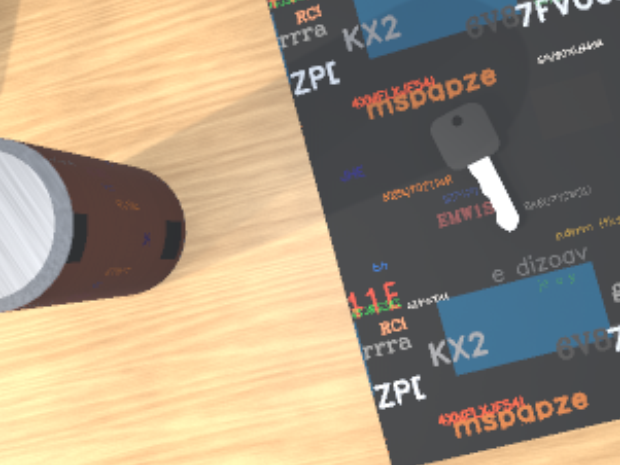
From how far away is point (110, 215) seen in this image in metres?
0.370

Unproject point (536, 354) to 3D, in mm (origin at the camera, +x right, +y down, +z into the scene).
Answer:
(84, 45, 427)

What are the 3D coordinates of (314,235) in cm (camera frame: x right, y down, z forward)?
(0.2, 0.1, 45.6)

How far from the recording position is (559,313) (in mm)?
426

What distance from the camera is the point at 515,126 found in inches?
16.89

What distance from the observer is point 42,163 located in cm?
33.7

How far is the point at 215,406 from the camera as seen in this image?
0.462m

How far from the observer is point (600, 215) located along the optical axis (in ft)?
1.390

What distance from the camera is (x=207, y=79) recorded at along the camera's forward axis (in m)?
0.464

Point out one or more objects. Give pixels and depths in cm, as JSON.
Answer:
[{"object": "key", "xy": [474, 155], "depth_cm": 42.8}, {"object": "can", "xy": [40, 227], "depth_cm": 33.4}, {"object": "book", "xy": [571, 161], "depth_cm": 42.6}]

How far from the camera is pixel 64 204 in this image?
0.336 m
